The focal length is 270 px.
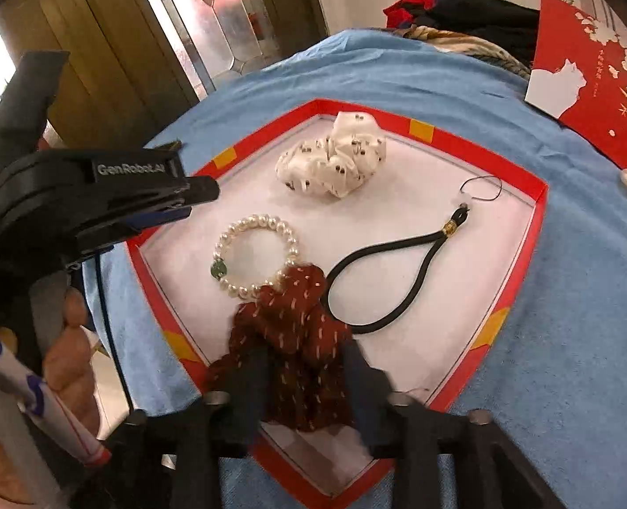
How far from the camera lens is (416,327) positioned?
140 millimetres

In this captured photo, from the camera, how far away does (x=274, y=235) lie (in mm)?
195

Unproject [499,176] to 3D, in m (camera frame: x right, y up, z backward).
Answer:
(0.156, 0.069, -0.184)

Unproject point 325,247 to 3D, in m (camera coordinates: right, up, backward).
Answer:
(0.008, 0.005, -0.183)

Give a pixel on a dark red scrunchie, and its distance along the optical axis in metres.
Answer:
[297,346], 0.109 metres

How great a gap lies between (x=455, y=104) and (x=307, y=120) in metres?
0.197

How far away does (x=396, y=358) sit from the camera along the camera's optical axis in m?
0.132

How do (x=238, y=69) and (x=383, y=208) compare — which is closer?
(x=383, y=208)

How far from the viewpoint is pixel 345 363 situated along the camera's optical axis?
0.100 m

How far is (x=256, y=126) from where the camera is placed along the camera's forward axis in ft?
1.066

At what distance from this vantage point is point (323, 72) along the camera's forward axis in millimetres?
415

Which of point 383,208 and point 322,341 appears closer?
point 322,341

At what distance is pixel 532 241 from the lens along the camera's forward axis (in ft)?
0.435

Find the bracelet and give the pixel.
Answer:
(257, 254)

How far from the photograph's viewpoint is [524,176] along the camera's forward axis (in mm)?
163

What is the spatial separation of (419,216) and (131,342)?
0.809 ft

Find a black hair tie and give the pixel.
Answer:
(381, 280)

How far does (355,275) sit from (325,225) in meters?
0.048

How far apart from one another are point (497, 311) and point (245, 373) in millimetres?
126

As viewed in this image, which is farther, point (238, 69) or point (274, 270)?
point (238, 69)
